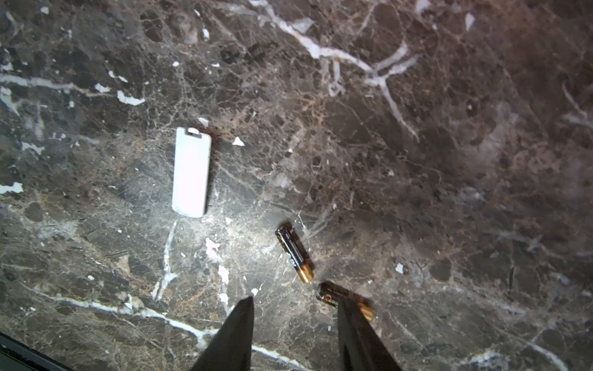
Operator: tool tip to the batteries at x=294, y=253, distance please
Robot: 5.8 cm.
